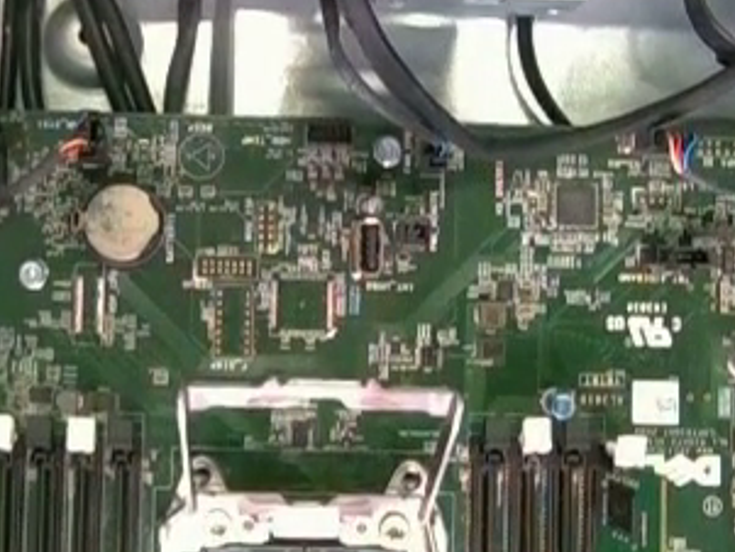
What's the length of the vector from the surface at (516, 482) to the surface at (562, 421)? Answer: around 0.8 in
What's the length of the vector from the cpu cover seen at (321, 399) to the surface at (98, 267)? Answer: around 2.7 in
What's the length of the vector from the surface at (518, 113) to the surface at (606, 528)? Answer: around 4.5 in
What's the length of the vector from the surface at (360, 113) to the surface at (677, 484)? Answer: around 5.2 in
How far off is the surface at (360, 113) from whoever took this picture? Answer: around 10.9 in
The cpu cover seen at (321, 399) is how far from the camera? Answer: around 10.2 in
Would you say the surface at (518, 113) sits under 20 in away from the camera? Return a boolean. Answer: true
